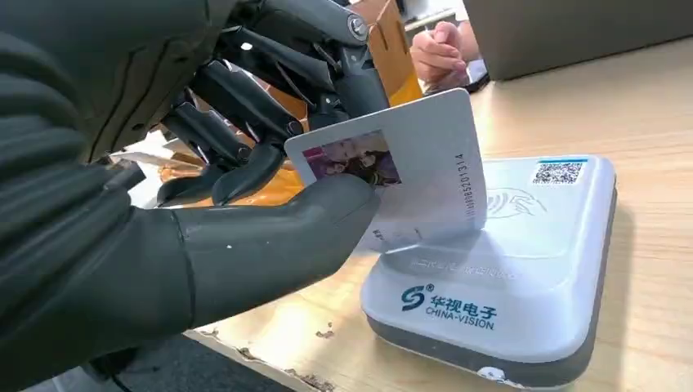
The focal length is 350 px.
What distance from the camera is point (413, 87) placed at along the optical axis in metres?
0.269

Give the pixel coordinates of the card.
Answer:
(400,175)

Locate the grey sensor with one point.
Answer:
[507, 270]
